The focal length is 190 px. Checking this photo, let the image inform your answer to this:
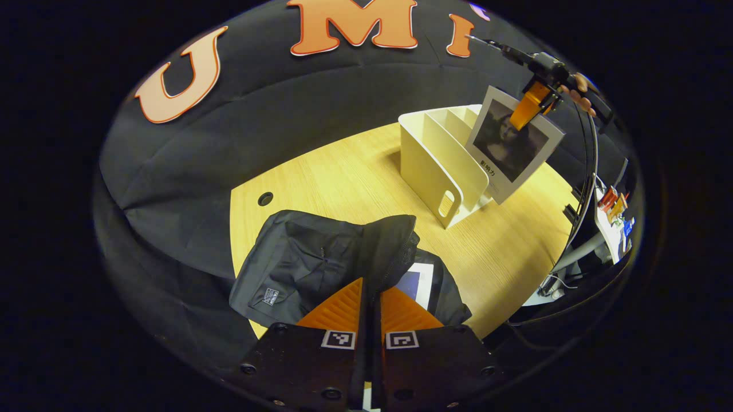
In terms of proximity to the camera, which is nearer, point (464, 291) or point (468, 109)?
point (464, 291)

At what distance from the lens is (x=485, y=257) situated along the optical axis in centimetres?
35.2

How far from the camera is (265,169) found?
57.7 centimetres

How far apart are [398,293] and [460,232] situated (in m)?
0.352

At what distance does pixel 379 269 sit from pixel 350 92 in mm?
562

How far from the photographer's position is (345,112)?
523 mm

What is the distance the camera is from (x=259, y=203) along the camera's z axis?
51.7cm

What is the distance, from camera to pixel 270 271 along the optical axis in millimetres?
286

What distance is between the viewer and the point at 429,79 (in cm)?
48.2

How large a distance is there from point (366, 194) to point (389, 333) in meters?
0.438

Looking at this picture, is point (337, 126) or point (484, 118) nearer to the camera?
point (484, 118)

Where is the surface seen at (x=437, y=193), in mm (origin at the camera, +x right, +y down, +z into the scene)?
(159, -42, 370)

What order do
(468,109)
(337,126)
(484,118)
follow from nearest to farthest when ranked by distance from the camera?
1. (484,118)
2. (468,109)
3. (337,126)

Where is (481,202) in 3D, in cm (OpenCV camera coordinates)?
(32.4, -2.3, 42.8)

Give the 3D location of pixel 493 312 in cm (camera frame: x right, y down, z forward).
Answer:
(29.7, 26.6, 27.3)

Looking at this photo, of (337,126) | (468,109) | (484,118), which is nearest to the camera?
(484,118)

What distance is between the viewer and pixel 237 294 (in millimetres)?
241

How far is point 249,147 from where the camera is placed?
1.512ft

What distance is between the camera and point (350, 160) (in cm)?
57.2

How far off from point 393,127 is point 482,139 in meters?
0.434

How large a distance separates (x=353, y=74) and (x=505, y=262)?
705 mm

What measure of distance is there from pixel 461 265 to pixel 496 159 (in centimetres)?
27.1

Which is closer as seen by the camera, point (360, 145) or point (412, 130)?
point (412, 130)
